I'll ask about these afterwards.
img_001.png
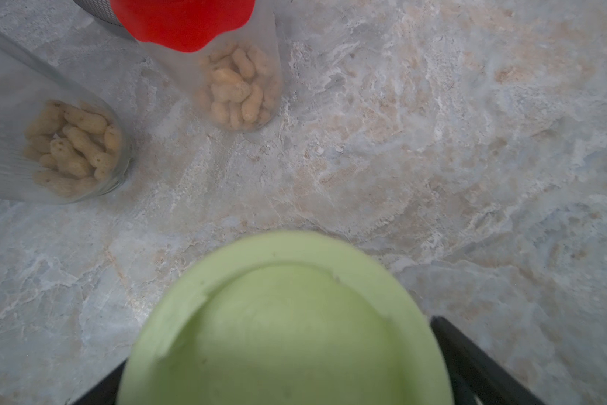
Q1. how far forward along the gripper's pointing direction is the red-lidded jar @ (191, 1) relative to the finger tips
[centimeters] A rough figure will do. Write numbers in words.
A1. six centimetres

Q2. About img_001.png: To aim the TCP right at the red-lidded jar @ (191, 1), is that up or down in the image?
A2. up

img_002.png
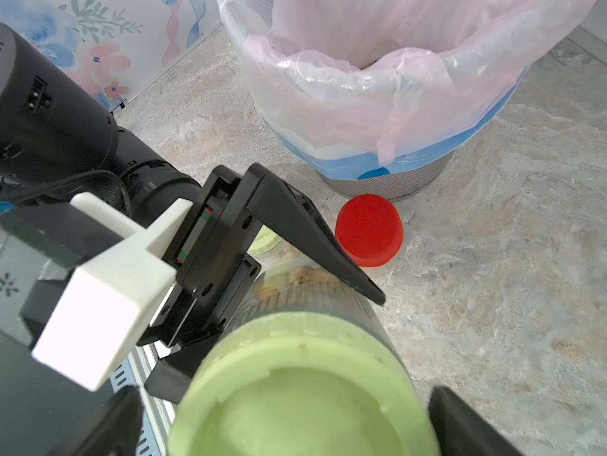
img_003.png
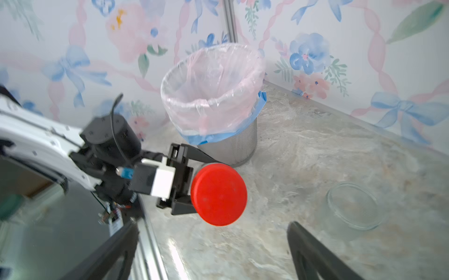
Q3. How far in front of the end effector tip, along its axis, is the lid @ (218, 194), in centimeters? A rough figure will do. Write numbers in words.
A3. seven centimetres

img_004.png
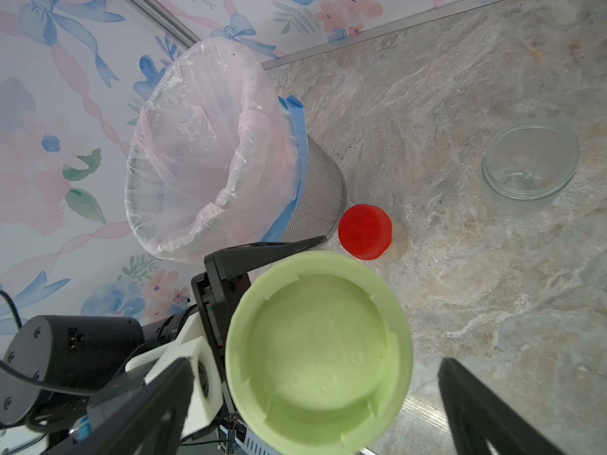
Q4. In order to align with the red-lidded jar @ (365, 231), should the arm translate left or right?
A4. right

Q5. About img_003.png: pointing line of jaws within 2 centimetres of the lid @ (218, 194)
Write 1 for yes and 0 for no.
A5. 0

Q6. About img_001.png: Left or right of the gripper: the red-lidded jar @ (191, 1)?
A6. left

